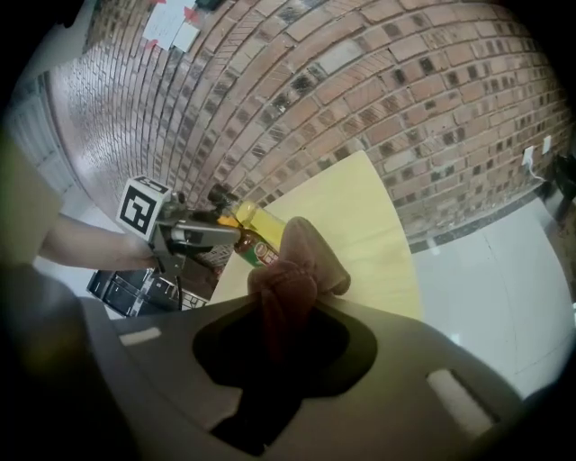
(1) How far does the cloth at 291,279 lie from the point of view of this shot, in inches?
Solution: 3.4
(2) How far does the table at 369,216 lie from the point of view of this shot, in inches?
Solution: 8.5
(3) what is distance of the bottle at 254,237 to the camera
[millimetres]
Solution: 210
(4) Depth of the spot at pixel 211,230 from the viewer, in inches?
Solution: 7.1
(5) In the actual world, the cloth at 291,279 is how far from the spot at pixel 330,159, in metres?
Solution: 0.453
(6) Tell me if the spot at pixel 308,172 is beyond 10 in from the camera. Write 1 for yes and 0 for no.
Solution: 1
